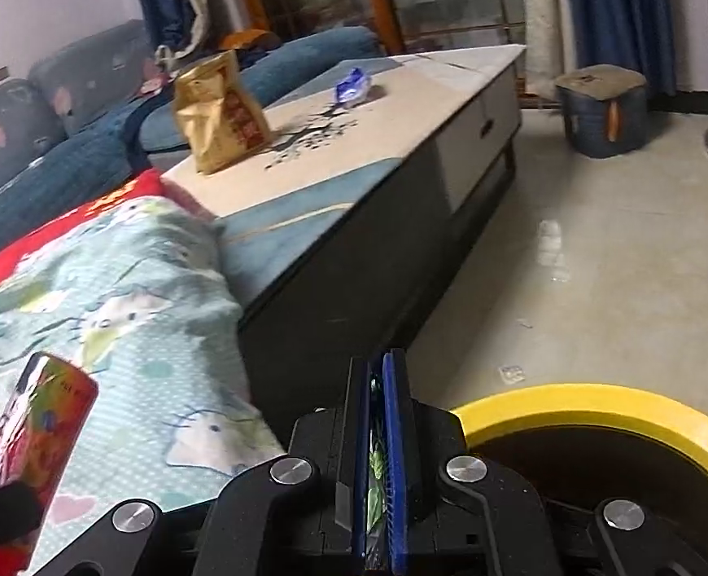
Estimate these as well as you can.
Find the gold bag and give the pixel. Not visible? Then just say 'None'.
(219, 116)

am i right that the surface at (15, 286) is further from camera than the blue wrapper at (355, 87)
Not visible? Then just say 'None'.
no

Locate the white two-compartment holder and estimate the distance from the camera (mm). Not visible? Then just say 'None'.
None

